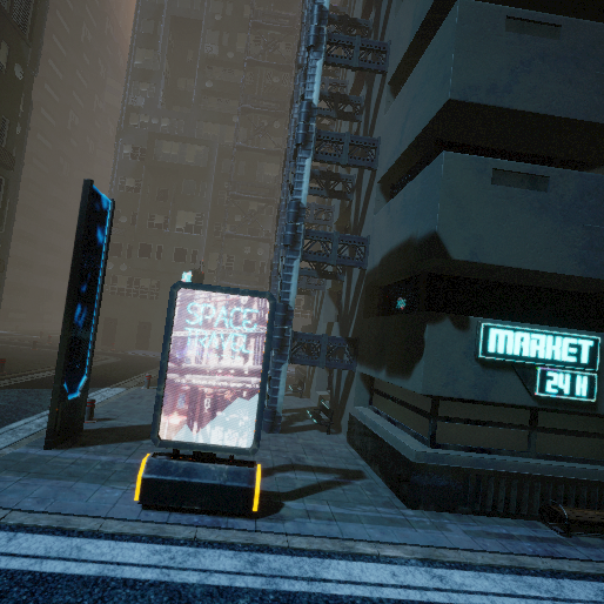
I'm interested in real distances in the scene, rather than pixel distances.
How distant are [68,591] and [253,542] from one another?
219 cm

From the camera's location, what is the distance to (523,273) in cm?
770

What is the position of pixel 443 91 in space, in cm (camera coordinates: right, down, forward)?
(270, -408, 768)

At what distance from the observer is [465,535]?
597 cm

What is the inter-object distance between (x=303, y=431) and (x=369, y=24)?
14971 millimetres

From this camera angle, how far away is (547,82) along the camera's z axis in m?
7.71

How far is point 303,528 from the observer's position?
5.40 meters

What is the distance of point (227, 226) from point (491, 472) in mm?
30843

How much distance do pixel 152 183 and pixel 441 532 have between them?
36.4 meters

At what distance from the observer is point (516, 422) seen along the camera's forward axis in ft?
24.5

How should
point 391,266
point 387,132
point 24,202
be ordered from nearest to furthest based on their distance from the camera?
point 391,266, point 387,132, point 24,202

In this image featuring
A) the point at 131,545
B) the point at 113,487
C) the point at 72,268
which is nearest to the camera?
the point at 131,545

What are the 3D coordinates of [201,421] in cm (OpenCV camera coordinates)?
(-296, 348, 1064)

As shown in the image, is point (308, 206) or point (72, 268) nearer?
point (72, 268)

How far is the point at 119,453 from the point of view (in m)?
7.26

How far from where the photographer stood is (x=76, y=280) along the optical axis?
7.24 metres

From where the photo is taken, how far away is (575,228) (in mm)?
7549

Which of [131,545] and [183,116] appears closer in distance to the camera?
[131,545]

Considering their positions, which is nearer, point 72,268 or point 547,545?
point 547,545

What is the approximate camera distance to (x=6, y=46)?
1619 centimetres

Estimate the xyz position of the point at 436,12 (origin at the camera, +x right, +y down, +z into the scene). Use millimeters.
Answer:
(3029, -6616, 9107)

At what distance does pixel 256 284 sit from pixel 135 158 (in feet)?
52.8

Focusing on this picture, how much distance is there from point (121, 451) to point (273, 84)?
36861 millimetres
